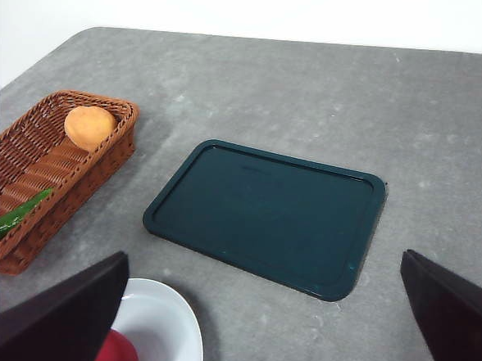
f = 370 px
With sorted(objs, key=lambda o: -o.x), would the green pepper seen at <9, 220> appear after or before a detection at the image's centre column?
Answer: after
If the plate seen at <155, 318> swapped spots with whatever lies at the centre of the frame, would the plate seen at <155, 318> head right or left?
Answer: right
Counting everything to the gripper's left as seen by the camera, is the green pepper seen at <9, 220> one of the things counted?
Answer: yes
